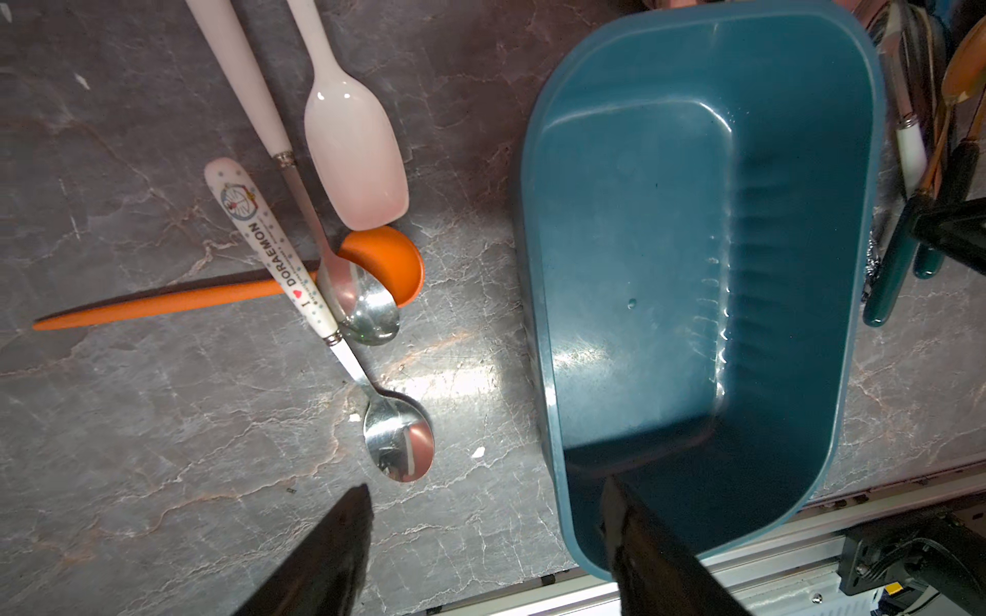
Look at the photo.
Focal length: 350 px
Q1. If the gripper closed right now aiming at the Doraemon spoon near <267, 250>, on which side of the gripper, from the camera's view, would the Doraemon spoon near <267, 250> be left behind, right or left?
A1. left

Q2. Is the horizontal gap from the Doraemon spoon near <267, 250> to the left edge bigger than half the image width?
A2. no

